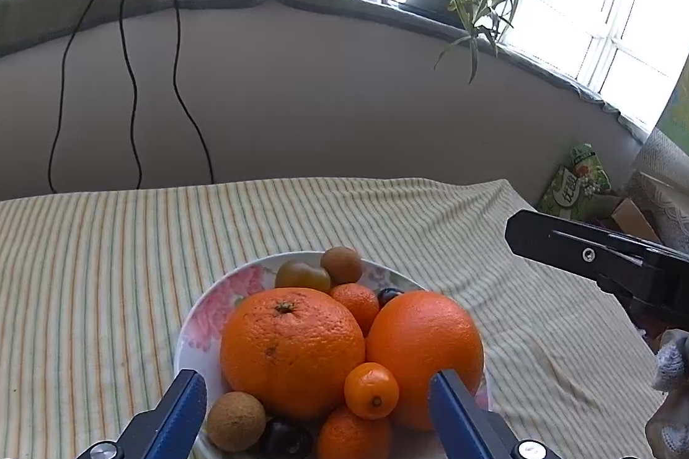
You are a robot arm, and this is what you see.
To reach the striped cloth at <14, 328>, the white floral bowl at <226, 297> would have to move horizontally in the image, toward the left.
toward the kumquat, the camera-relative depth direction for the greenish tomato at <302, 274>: closer
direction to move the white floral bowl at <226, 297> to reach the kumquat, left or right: right
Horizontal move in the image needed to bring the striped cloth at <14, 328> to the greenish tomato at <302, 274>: right.
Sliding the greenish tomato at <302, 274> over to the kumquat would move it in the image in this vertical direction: down.
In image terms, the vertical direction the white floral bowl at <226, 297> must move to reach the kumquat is down.
